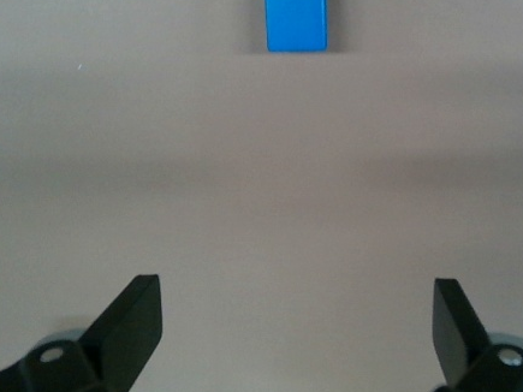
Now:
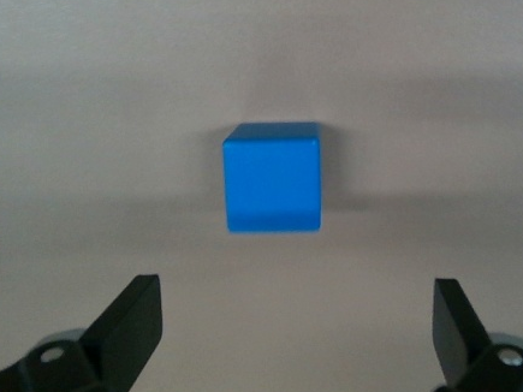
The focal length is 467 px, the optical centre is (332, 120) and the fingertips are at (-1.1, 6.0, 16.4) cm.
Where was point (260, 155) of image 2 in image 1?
out of view
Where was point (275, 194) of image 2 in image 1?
[298, 25]
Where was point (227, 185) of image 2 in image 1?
[267, 19]
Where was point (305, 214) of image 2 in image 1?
[316, 38]
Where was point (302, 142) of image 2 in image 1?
out of view
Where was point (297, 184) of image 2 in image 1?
[311, 18]
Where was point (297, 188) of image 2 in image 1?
[312, 21]
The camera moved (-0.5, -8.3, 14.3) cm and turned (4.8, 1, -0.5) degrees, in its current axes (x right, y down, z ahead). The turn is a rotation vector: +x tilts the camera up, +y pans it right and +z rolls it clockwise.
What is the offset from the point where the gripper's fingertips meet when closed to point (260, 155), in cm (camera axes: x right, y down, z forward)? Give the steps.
In image 1: out of view, so can't triangulate
Depth ≈ 23.4 cm
Right of the camera = (x - centre x) * depth / focal length = (260 - 332) * 23.4 / 467 = -3.6 cm
Down from the camera = (y - centre y) * depth / focal length = (155 - 120) * 23.4 / 467 = 1.8 cm
Offset = (right, down, depth) - fingertips = (-3.6, 1.8, 23.4) - (-1.1, 6.0, 16.4) = (-2.5, -4.2, 7.0) cm
Is that point where the fingertips would close? no
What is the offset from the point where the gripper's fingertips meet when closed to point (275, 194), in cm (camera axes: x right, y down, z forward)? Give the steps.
In image 1: (298, 25)
Lens distortion: small
Corrected for the turn = (298, 25) rotated by (-4.8, -1, 0.5) degrees = (291, 65)
Disparity in y = 65 - 194 = -129 px
Pixels from centre = 65 - 120 = -55 px
Depth = (focal length * move down - pixels from centre * move ahead) / disparity = (467 * (-8.3) - (-55) * 14.3) / (-129) = (-3876.1 - (-786.5)) / (-129) = -3089.6 / (-129) = 24.0 cm
Right of the camera = (x - centre x) * depth / focal length = (275 - 332) * 24.0 / 467 = -2.9 cm
Down from the camera = (y - centre y) * depth / focal length = (194 - 120) * 24.0 / 467 = 3.8 cm
Offset = (right, down, depth) - fingertips = (-2.9, 3.8, 24.0) - (-1.1, 6.0, 16.4) = (-1.8, -2.2, 7.6) cm
Is that point where the fingertips would close? no
